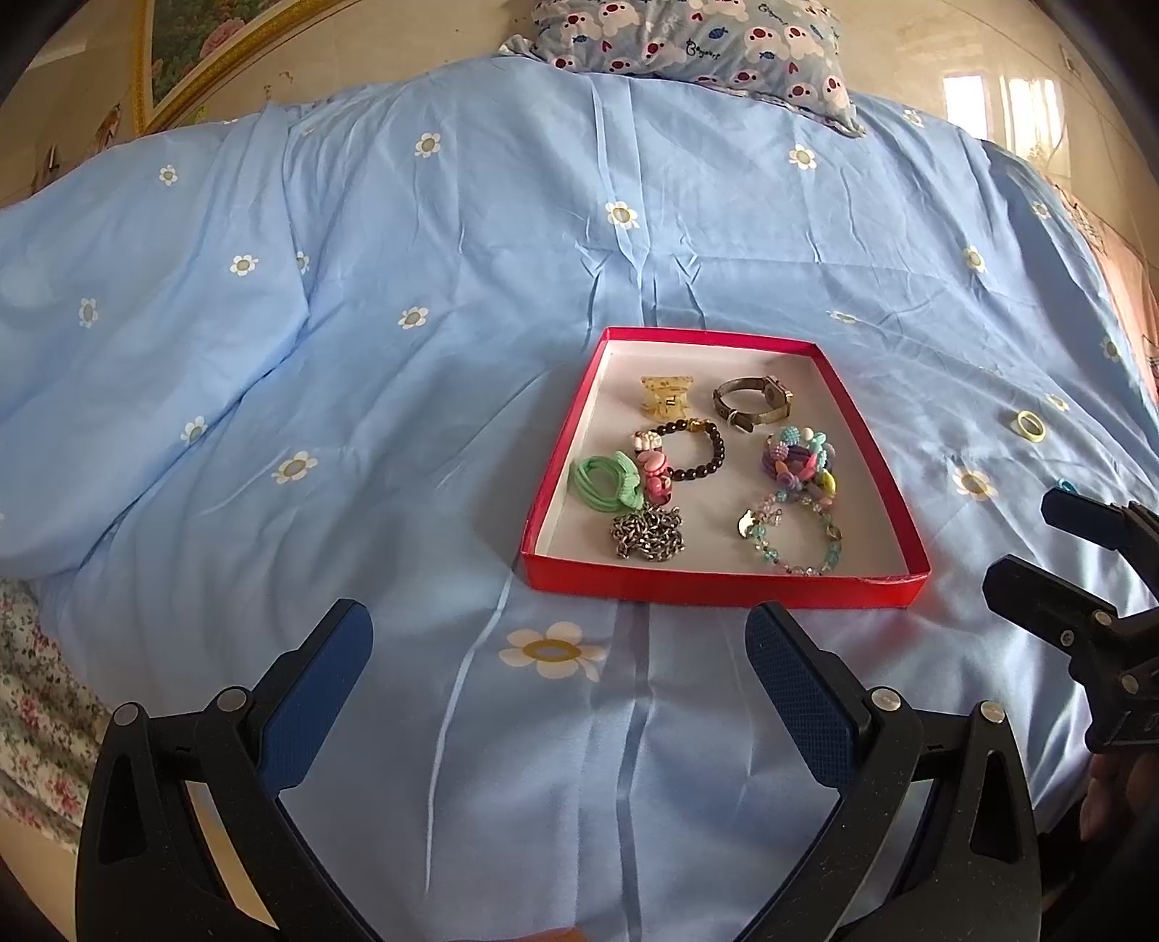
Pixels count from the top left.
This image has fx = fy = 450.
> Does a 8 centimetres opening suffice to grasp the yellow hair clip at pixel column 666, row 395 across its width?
Yep
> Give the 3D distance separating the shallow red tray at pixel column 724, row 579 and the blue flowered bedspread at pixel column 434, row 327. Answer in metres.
0.503 metres
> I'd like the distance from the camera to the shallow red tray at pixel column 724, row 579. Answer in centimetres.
18.5 centimetres
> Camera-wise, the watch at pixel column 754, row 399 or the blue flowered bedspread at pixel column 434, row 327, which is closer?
The watch
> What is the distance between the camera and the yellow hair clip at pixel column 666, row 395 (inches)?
12.8 inches
